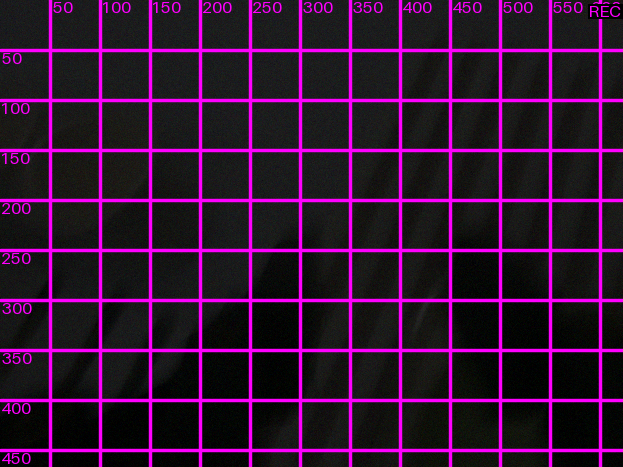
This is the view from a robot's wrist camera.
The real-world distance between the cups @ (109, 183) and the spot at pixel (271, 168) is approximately 8.9 cm.
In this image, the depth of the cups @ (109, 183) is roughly 24.1 cm.
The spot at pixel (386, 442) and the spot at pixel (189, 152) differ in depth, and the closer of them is the spot at pixel (386, 442).
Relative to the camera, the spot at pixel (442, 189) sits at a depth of 23.2 cm.
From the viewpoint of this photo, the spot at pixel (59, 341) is 24.1 cm away.
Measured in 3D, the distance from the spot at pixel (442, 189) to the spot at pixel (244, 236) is 11.5 cm.
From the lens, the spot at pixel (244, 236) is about 24.5 cm away.
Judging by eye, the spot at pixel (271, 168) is 25.9 cm from the camera.
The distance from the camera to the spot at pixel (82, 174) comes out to 22.5 cm.
